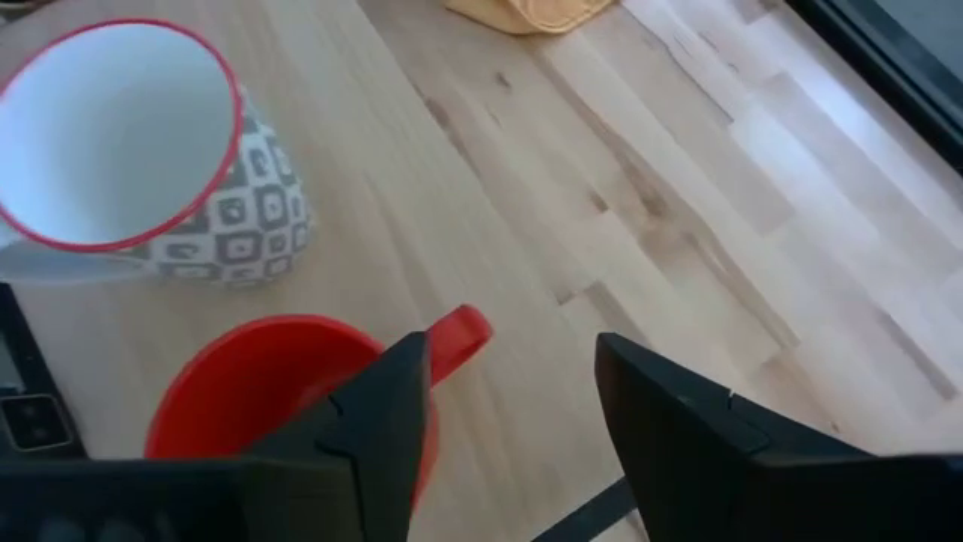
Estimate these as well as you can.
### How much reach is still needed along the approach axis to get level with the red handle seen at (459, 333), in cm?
5.6 cm

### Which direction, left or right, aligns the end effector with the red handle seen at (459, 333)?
Left

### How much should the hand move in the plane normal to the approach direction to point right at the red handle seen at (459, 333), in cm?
1.8 cm left; 2.5 cm down

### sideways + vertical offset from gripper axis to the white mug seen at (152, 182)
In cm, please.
12.4 cm left; 2.5 cm up

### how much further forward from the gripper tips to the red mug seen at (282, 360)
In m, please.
0.066 m

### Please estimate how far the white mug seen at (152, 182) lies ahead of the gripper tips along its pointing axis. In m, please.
0.071 m

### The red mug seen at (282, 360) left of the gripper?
Yes

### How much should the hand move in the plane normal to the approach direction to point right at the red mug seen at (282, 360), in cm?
8.6 cm left; 4.2 cm down

